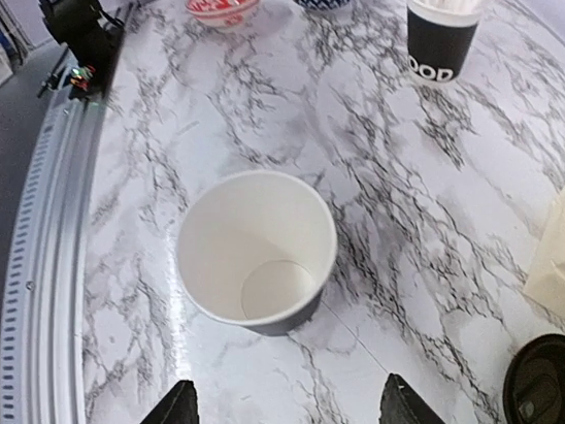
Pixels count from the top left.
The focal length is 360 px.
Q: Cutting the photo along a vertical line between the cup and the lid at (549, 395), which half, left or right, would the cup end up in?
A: left
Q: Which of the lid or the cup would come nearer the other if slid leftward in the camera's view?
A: the lid
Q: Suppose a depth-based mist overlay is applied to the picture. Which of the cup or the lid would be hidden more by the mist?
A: the cup
